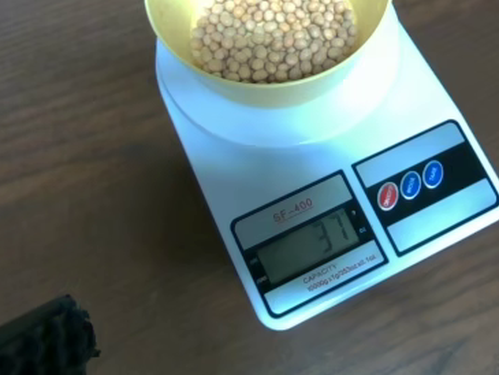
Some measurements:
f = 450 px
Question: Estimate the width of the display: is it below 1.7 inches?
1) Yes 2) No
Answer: 1)

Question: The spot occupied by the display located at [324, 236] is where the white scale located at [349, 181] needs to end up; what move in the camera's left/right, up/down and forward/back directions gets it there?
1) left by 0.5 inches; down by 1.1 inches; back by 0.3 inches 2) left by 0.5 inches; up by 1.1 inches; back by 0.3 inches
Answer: 1)

